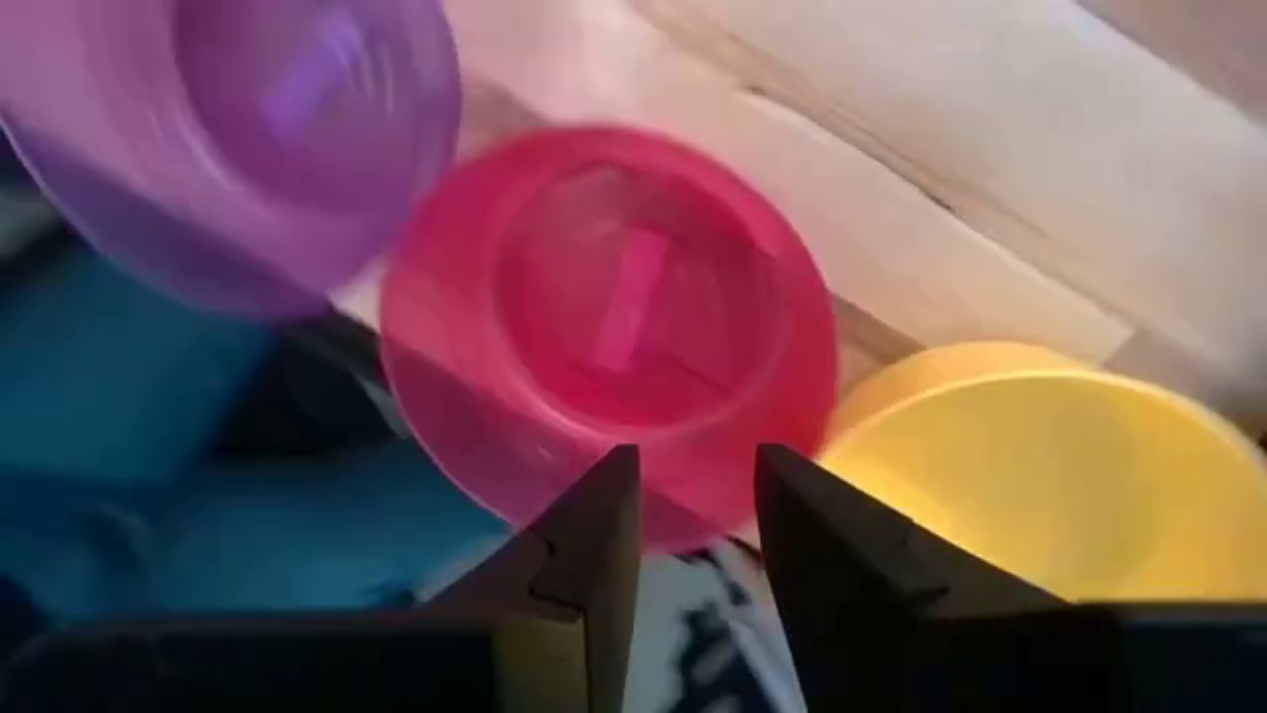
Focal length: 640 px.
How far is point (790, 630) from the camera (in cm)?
8.8
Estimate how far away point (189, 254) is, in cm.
20.0
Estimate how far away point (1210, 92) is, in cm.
16.0
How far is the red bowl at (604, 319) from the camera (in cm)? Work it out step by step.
Physical size ≈ 13.9 cm
Opposite edges: (381, 293), (835, 372)
Apparent size = √((835 - 381)² + (372 - 293)²) = 461 px
Depth = focal length × physical size / apparent size = 640 × 13.9 / 461 = 19.3 cm
